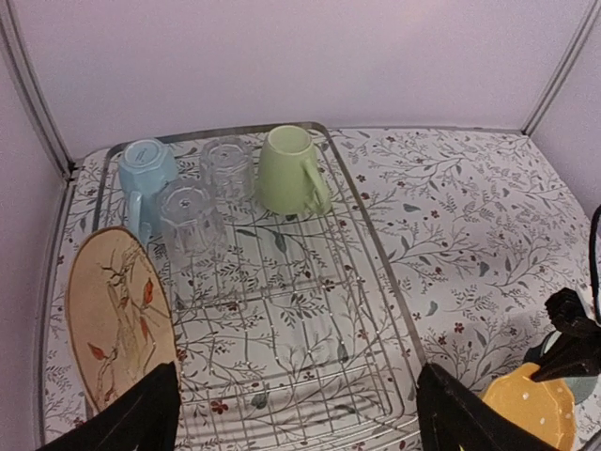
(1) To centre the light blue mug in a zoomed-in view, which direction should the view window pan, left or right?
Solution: left
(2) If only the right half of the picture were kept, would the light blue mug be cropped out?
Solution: yes
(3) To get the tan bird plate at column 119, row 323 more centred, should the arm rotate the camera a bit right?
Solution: no
